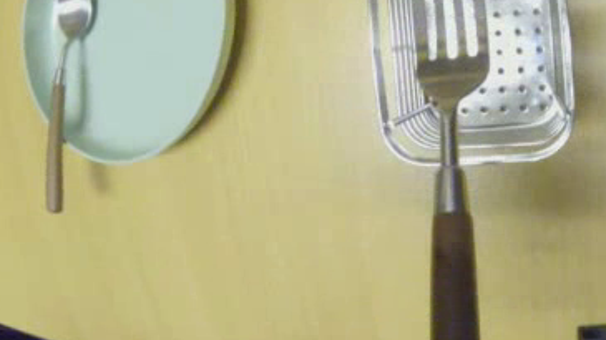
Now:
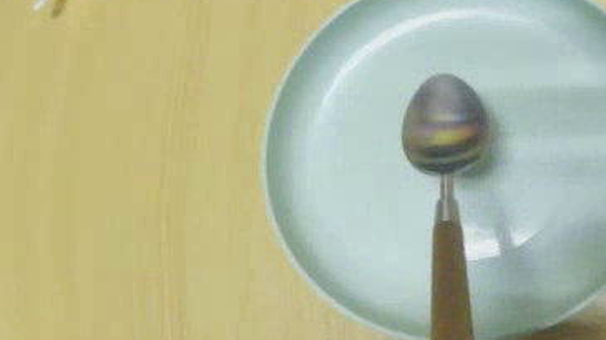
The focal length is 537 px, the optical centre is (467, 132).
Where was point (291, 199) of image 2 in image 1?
[41, 79]
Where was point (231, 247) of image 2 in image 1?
[28, 114]
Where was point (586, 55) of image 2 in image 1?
out of view
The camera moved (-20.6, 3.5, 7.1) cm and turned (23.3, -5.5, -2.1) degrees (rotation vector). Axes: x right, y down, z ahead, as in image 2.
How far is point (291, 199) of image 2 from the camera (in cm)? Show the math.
Same point in image 1: (41, 79)
Lens distortion: too large to triangulate
Estimated depth ~ 26.5 cm
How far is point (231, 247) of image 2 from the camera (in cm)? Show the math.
Same point in image 1: (28, 114)
Lens distortion: too large to triangulate
Estimated depth ~ 28.5 cm
